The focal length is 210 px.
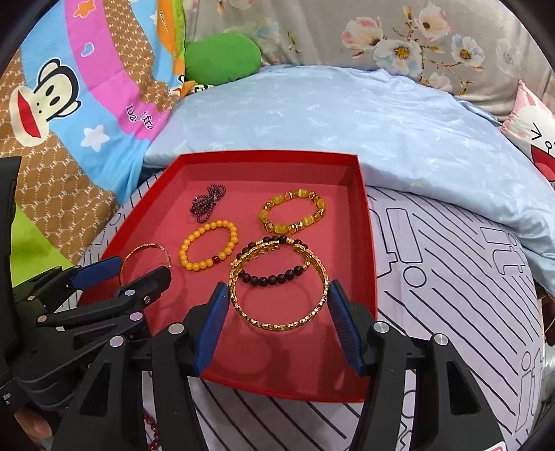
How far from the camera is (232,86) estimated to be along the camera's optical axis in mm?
605

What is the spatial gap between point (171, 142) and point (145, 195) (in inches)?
6.67

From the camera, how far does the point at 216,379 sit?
95 millimetres

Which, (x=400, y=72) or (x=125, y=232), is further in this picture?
(x=400, y=72)

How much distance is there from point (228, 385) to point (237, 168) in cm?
24.9

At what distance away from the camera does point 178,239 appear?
0.755 ft

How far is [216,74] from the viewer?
647 millimetres

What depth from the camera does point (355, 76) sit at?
612mm

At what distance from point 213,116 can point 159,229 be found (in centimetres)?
28.5

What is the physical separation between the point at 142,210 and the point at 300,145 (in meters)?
0.222

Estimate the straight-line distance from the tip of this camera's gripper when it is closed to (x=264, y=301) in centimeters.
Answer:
5.3

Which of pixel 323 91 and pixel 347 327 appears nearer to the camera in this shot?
pixel 347 327

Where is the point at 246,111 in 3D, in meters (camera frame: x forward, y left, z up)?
(0.389, 0.066, 0.251)

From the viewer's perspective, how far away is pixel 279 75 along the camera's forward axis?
2.179 feet

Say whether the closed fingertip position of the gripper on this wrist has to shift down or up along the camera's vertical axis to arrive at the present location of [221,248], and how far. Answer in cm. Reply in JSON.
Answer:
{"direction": "up", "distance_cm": 2.1}

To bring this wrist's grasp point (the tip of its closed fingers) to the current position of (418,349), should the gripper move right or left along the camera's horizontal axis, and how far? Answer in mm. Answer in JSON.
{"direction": "right", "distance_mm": 55}

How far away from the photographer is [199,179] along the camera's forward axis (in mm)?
297

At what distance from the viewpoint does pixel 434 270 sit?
174 millimetres

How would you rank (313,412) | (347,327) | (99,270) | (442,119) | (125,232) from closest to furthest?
1. (347,327)
2. (313,412)
3. (99,270)
4. (125,232)
5. (442,119)

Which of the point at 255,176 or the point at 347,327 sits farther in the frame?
the point at 255,176

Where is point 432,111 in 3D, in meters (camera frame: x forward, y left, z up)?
(0.427, -0.447, 0.354)

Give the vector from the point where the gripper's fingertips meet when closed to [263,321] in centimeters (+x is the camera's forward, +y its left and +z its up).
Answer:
(3.5, 1.3, -3.5)

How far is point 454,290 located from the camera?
156mm

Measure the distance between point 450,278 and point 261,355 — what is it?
195 mm

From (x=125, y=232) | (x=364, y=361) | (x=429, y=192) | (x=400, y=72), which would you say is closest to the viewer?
(x=364, y=361)

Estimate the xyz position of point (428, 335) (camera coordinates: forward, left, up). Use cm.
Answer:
(13.5, -12.8, -8.7)

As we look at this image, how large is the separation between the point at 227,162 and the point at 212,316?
22.7cm
